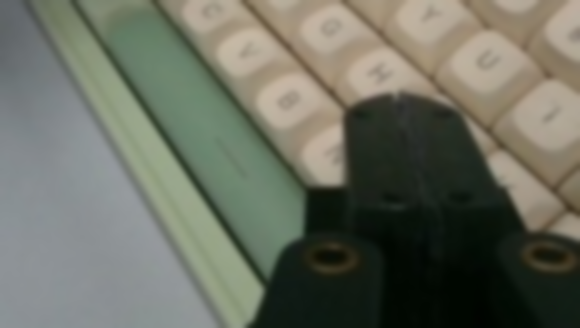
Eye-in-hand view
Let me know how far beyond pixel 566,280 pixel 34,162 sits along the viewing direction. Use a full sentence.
The distance from the camera to pixel 34,162 minus the distance to pixel 566,280 comes out to 138 mm.
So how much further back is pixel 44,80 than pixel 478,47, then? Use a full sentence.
Relative to pixel 478,47, pixel 44,80 is further back by 73 mm.
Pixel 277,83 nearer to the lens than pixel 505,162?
nope
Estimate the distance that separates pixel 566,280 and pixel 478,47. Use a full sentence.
In the real scene, pixel 566,280 and pixel 478,47 are separated by 89 mm, point to point.
